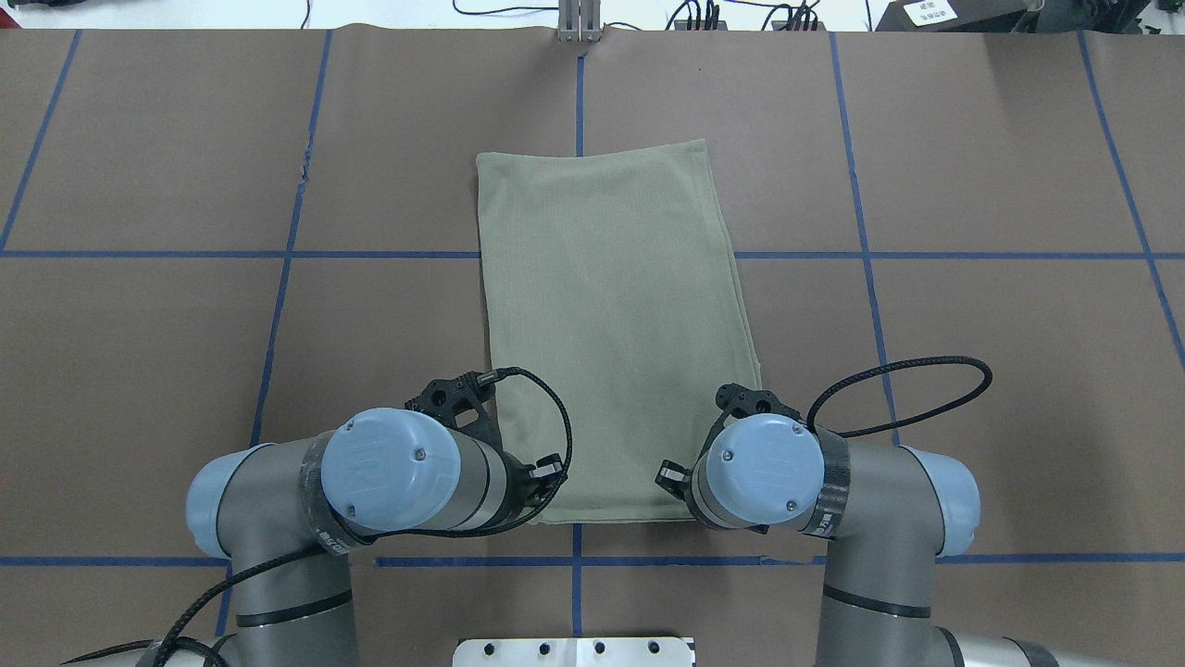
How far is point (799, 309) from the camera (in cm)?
87.4
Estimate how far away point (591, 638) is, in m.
0.719
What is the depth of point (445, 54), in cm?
102.3
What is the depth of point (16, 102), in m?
0.977
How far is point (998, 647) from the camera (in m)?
0.463
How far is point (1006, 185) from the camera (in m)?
0.944
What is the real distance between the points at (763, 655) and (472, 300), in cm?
55.5
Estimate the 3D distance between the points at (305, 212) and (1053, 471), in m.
1.043
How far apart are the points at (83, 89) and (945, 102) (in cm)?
131.6
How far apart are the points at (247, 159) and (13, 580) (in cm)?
59.3
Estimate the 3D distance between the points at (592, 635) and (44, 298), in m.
0.834
